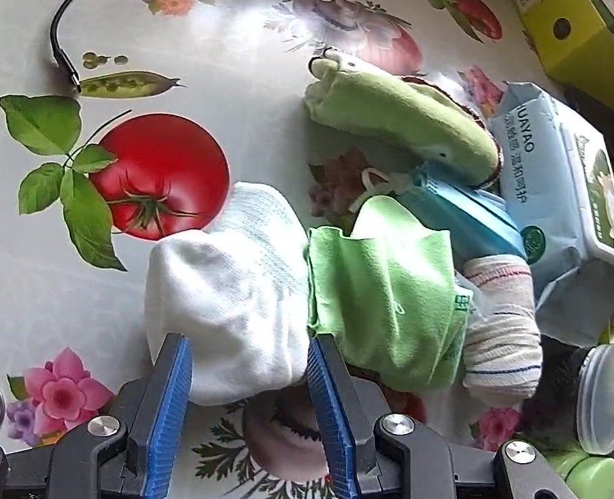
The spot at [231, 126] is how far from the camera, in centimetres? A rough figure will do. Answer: 21cm.
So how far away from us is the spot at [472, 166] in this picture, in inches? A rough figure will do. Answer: 8in.
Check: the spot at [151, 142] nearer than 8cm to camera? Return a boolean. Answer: False
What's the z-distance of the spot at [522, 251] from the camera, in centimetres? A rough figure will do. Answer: 22cm.
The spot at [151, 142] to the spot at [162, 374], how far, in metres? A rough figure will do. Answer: 0.13m.
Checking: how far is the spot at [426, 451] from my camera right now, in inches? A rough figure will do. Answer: 3in.
